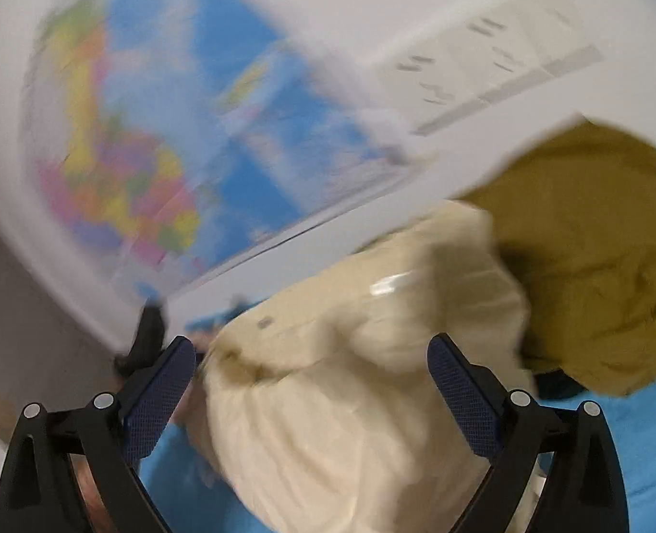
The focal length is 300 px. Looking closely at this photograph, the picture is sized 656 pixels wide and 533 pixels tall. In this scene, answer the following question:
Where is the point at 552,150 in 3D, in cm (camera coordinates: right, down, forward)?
(22.6, -11.2, 21.6)

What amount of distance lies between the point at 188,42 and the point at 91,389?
1.515 meters

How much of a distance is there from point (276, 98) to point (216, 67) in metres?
0.084

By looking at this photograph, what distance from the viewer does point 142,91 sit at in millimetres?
295

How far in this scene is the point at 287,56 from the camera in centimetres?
24.3

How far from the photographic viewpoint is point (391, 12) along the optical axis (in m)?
0.191

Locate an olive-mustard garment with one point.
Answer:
(597,273)

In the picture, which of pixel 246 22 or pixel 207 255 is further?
pixel 207 255

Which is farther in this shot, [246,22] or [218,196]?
[218,196]

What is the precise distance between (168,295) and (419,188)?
61.4 cm

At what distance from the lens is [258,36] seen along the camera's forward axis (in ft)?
0.761

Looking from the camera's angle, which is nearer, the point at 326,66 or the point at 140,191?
the point at 326,66

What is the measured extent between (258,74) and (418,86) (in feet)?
0.542

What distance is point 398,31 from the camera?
20.3cm

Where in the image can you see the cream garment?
[347,408]

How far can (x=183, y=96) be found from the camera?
0.295 metres

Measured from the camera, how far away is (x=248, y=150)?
1.088 ft

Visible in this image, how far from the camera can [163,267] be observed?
1.851 ft

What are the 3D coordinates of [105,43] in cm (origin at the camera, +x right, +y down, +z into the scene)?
(-31.3, -32.1, 24.1)
